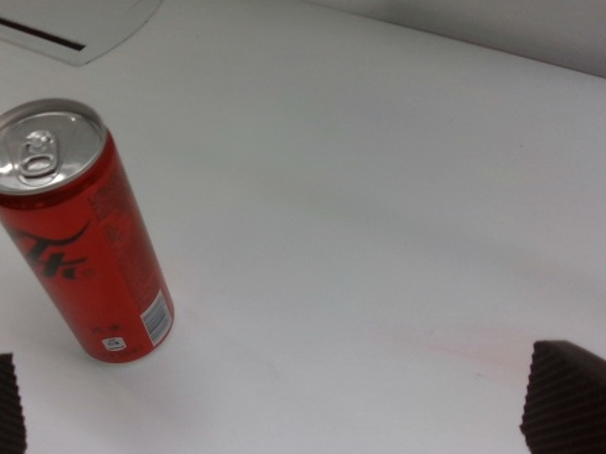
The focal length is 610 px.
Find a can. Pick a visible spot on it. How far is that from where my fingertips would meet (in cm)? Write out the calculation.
Where the fingertips would meet: pixel (289, 393), depth ≈ 11.9 cm
Can: pixel (52, 182), depth ≈ 22.9 cm
Forward = object depth - fingertip depth = 22.9 - 11.9 = 11.0 cm
Right of the fingertips ≈ -8.2 cm
Down from the fingertips ≈ -4.9 cm
Total distance = √(forward² + right² + down²) = √(11.0² + (-8.2)² + (-4.9)²) = 14.6 cm
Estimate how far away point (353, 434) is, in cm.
31.4
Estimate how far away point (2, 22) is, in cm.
57.2
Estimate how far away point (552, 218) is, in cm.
39.3
